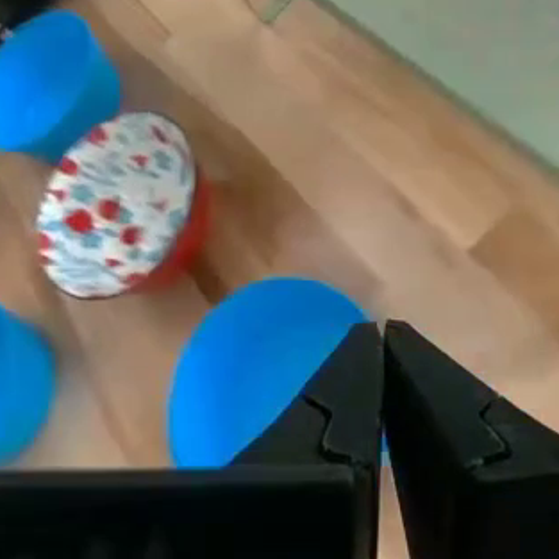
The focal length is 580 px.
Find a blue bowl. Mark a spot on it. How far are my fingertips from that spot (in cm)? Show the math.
Where the fingertips would meet: pixel (384, 343), depth ≈ 10.9 cm
Blue bowl: pixel (266, 370), depth ≈ 32.0 cm
Forward = object depth - fingertip depth = 32.0 - 10.9 = 21.1 cm
Right of the fingertips ≈ -4.4 cm
Down from the fingertips ≈ 5.1 cm
Distance = sqrt(forward^2 + right^2 + down^2) = sqrt(21.1^2 + (-4.4)^2 + 5.1^2) = 22.1 cm
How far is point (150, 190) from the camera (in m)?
0.40
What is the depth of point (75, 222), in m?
0.38
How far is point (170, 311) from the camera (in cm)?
37.3
